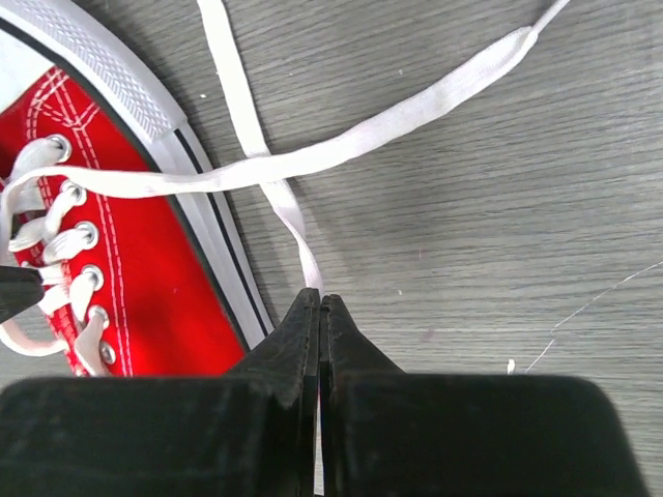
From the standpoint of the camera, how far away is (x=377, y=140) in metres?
0.158

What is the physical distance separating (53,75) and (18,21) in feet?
0.062

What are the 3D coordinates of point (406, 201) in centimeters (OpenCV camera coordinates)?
(2.8, -1.8, 16.7)

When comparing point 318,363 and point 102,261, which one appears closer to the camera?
point 318,363

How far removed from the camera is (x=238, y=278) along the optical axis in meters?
0.192

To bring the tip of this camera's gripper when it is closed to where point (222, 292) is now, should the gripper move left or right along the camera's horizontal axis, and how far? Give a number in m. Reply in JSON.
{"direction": "left", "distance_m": 0.041}

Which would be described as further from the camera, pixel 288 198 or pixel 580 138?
pixel 288 198

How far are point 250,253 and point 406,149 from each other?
0.281 feet

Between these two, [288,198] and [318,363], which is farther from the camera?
[288,198]

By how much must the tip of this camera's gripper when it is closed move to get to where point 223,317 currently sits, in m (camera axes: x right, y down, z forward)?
(-0.041, 0.011, 0.033)

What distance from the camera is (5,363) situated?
32.5 centimetres

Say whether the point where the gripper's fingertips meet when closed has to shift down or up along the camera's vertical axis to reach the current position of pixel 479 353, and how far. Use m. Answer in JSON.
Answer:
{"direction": "down", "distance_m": 0.026}

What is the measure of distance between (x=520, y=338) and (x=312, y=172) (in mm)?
104

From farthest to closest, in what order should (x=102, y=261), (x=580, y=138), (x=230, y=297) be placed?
(x=230, y=297) > (x=102, y=261) > (x=580, y=138)

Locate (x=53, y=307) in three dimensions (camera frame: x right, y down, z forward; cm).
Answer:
(-10.8, 2.3, 17.1)

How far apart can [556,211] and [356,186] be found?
0.231 ft

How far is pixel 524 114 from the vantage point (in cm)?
14.1

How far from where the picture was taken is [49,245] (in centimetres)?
16.4

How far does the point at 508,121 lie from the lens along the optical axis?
5.66 inches

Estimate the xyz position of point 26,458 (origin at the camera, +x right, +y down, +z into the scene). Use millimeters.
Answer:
(-21, 14, 30)

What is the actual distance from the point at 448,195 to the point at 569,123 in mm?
44

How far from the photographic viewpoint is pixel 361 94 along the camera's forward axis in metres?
0.156

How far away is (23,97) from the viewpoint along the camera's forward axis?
6.03 inches

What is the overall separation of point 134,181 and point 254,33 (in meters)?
0.068

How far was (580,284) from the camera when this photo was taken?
0.518 ft

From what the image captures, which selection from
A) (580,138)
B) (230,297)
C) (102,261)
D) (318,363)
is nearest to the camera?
(318,363)

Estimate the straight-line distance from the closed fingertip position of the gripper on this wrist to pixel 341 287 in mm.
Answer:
45
